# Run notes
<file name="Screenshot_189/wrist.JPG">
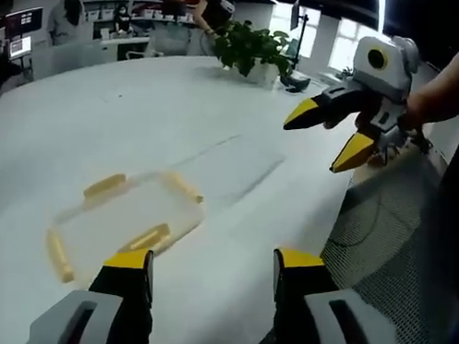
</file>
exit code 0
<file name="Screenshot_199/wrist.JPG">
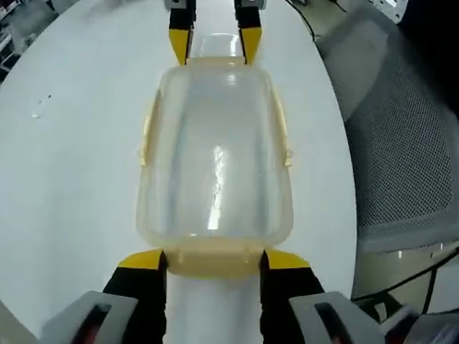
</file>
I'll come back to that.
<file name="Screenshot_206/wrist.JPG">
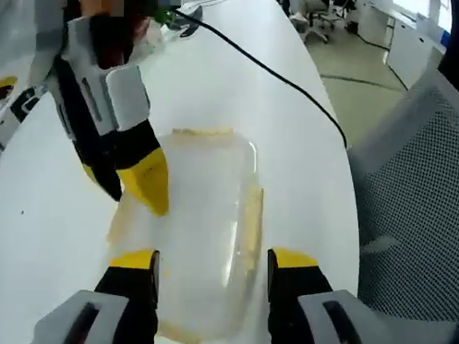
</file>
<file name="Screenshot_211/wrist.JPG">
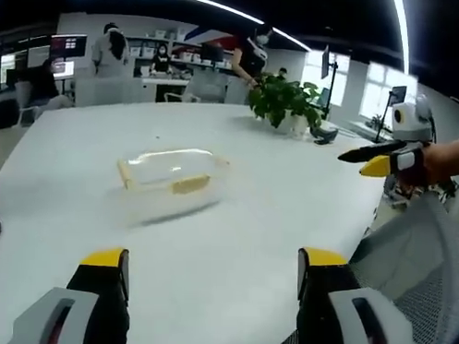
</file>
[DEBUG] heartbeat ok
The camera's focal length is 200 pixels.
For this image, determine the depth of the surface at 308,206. 40.1 cm.
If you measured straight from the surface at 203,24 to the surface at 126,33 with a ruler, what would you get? 242.1 cm.
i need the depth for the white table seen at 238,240 28.8 cm.
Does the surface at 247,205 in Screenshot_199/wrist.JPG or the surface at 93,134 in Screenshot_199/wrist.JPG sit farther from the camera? The surface at 93,134 in Screenshot_199/wrist.JPG.
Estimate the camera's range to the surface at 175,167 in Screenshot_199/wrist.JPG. 19.4 cm.
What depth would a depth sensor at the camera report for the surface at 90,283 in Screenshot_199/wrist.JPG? 17.5 cm.
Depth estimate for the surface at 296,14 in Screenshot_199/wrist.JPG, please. 40.1 cm.
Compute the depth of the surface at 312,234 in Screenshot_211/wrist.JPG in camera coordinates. 32.3 cm.
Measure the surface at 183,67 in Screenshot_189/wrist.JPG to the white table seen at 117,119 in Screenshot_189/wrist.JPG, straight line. 62.7 cm.
